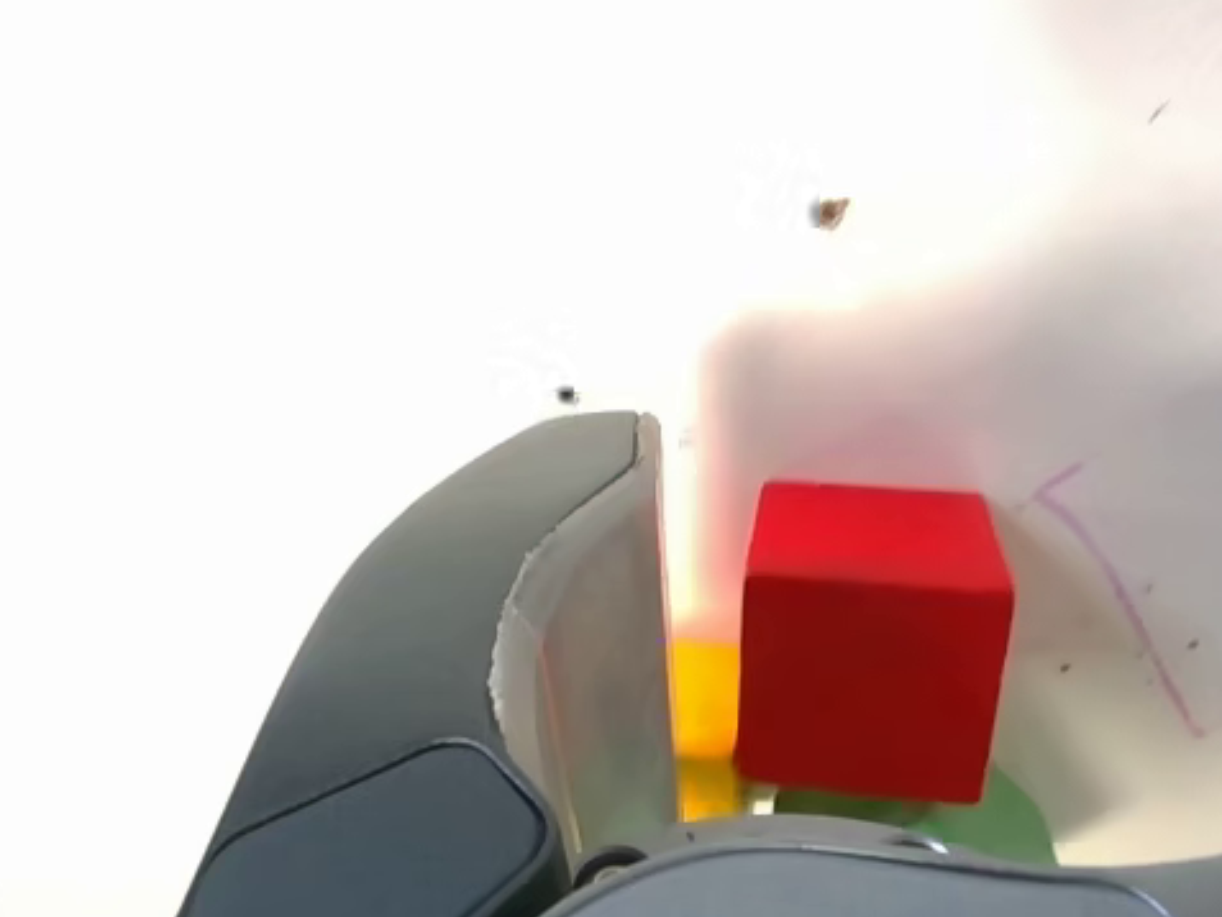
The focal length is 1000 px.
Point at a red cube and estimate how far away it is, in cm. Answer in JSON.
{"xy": [874, 636], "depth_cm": 15.4}
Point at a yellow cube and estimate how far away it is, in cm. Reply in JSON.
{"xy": [703, 700], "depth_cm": 19.5}
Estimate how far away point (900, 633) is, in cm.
15.3
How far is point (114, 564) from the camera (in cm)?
22.7
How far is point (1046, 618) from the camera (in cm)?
18.9
